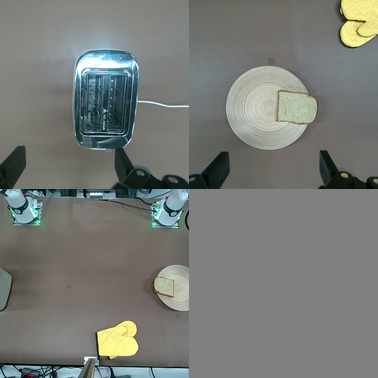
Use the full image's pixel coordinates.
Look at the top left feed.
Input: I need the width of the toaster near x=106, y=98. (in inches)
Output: 6.1 in
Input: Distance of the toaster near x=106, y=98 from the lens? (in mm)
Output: 366 mm
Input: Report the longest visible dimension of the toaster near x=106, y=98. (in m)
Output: 0.247 m
